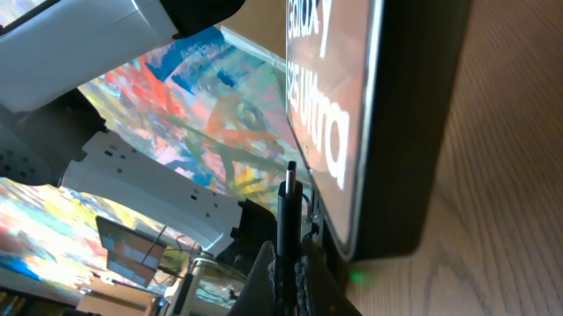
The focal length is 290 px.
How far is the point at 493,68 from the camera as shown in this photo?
0.310 metres

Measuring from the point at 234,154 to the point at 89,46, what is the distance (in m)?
0.949

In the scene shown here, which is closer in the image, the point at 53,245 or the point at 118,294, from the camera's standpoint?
the point at 53,245

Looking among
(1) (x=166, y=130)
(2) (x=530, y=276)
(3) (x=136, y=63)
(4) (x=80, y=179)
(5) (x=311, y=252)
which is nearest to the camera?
(5) (x=311, y=252)

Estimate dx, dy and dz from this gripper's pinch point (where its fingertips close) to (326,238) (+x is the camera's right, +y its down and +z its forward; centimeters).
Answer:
(7.3, 9.0, 33.9)

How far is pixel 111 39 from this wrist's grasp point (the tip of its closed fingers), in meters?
0.196

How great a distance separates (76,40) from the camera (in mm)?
201

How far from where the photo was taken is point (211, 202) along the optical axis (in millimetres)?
356

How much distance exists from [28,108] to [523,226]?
42.2 cm

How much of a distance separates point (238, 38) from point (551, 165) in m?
0.730

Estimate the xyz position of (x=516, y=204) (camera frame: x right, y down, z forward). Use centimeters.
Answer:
(19.4, 4.0, 23.0)

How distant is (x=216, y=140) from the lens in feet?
3.631

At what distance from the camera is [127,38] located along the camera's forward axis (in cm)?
19.8

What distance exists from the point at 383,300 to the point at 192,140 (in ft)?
3.182

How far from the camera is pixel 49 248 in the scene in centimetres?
246.8

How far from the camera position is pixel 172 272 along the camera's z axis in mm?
2010

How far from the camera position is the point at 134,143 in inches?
47.98

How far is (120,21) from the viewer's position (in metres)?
0.189

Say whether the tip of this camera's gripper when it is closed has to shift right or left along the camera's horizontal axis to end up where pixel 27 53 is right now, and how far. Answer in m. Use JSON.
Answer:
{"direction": "left", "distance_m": 0.185}

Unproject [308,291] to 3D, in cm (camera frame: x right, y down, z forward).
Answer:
(0.7, 3.0, 6.3)

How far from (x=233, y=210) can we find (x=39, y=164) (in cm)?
20.5

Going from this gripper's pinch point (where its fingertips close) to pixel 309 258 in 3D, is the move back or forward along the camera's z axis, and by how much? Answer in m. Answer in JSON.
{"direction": "back", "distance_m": 0.019}

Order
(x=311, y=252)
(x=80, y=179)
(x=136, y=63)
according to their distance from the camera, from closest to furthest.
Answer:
(x=311, y=252), (x=80, y=179), (x=136, y=63)

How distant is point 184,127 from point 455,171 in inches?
38.14

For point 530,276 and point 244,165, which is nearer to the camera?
point 530,276

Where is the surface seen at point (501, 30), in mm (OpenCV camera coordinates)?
(255, -144, 323)

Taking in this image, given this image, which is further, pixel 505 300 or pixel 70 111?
pixel 70 111
